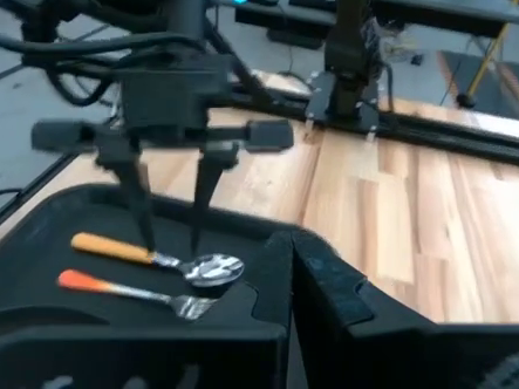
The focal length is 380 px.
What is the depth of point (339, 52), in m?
0.590
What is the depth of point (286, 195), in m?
0.517
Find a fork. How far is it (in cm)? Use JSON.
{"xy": [188, 306], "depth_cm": 36.9}
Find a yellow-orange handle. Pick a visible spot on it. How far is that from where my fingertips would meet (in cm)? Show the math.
Where the fingertips would meet: at (293, 245), depth ≈ 10.9 cm
Yellow-orange handle: at (89, 243), depth ≈ 41.4 cm
Ahead = object depth - fingertip depth = 41.4 - 10.9 = 30.5 cm
Right of the fingertips ≈ -19.4 cm
Down from the fingertips ≈ 5.0 cm
Distance = sqrt(ahead^2 + right^2 + down^2) = sqrt(30.5^2 + (-19.4)^2 + 5.0^2) = 36.5 cm
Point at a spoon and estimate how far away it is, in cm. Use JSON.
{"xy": [214, 270], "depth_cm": 39.7}
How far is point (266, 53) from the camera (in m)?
2.713
